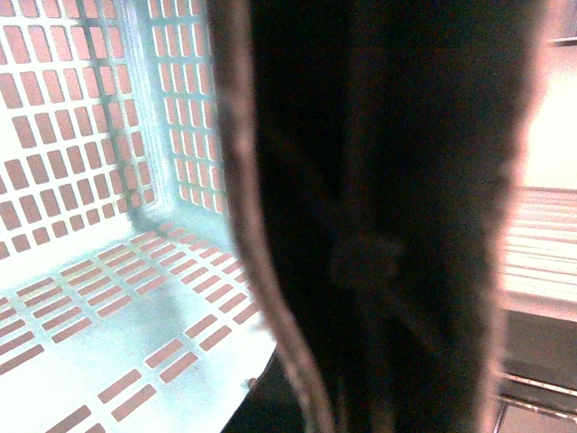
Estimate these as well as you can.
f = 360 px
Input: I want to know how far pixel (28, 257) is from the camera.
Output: 266 mm
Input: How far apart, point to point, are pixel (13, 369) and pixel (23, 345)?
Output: 17 mm
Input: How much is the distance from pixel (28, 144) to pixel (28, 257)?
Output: 83 mm
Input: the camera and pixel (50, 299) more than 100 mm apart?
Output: yep
